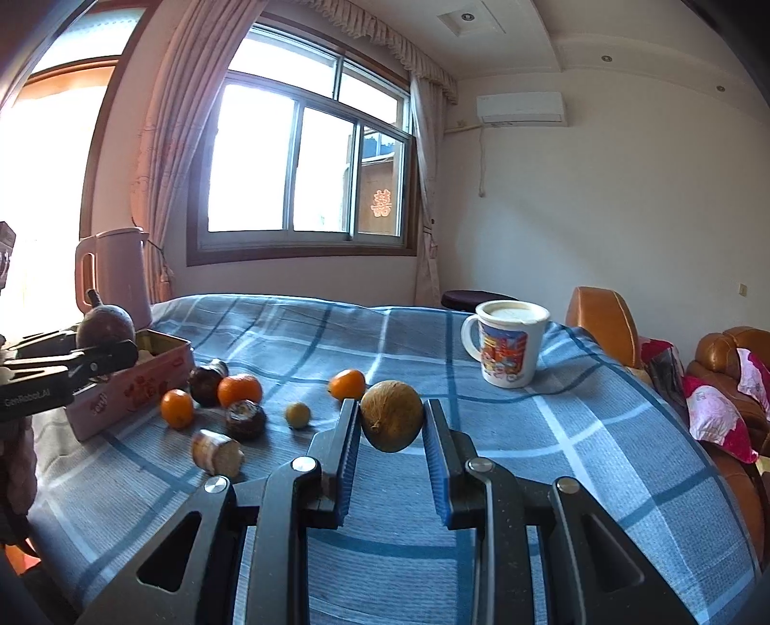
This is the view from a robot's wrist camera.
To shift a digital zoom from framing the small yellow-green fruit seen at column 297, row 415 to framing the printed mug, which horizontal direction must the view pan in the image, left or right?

Right

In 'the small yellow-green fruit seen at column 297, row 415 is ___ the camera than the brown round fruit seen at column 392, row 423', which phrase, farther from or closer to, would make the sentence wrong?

Closer to

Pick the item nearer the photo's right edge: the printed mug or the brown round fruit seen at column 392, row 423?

The printed mug

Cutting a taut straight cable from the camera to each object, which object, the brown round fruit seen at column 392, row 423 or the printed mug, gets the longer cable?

The printed mug

